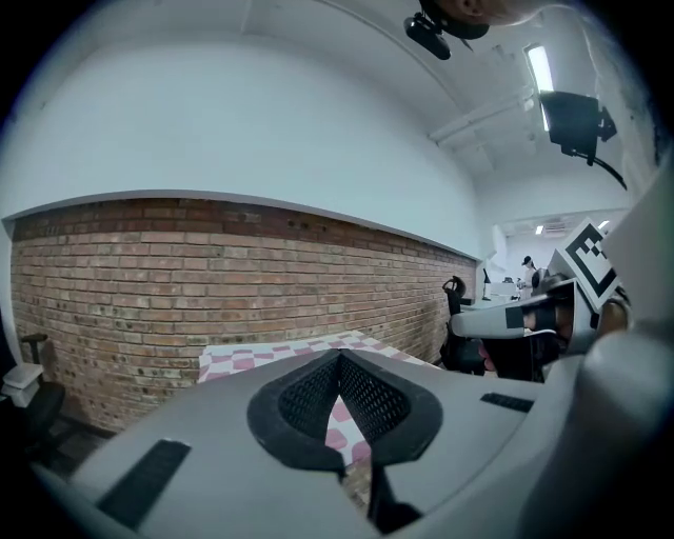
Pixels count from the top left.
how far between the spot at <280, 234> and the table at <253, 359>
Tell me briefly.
About 59.1 cm, straight-line.
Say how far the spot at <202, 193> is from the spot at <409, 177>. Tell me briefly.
~136.0 cm
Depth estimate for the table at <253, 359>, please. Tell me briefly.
Its depth is about 55.5 cm.
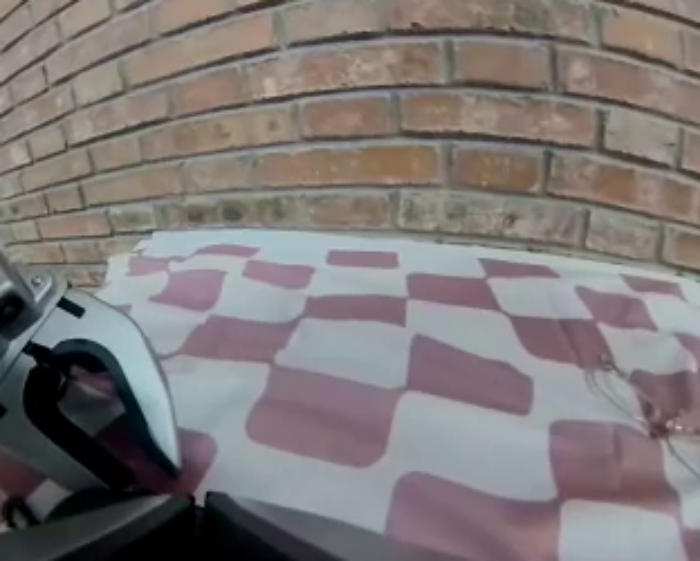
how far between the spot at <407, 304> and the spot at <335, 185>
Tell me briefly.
About 20.7 cm, straight-line.
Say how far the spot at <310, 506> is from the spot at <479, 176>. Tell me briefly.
~40.5 cm
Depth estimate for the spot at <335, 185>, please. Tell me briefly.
Its depth is about 45.5 cm.
